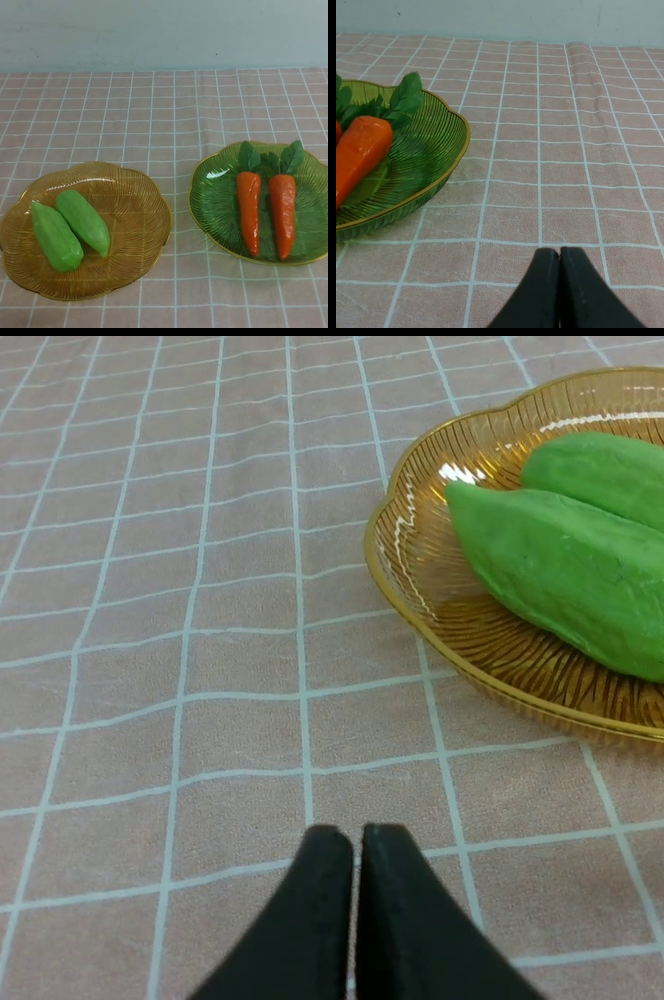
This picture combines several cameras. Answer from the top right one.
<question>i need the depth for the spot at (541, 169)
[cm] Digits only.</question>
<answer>41.1</answer>
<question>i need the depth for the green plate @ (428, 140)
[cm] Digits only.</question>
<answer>42.4</answer>
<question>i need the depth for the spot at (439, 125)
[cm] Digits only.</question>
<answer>42.5</answer>
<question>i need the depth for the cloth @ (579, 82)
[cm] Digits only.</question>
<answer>60.2</answer>
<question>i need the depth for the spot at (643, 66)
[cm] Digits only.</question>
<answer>66.3</answer>
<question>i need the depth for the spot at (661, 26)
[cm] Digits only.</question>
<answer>71.0</answer>
